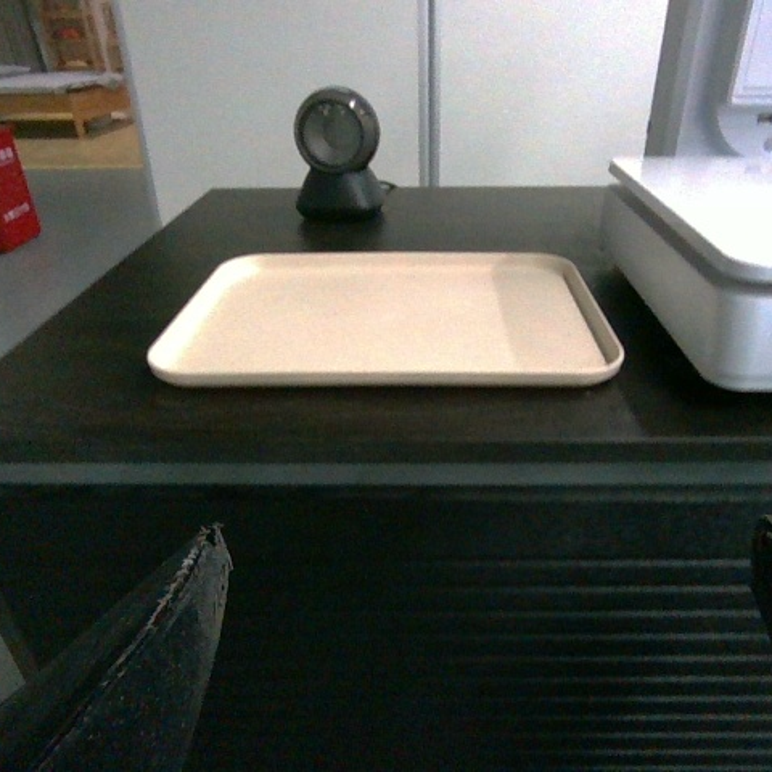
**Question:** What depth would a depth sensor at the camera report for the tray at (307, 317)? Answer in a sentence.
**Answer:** It's roughly 489 mm from the lens.

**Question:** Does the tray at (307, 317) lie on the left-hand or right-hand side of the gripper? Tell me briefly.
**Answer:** left

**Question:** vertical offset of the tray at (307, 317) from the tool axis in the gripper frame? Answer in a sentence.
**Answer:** You'd move 125 mm down.

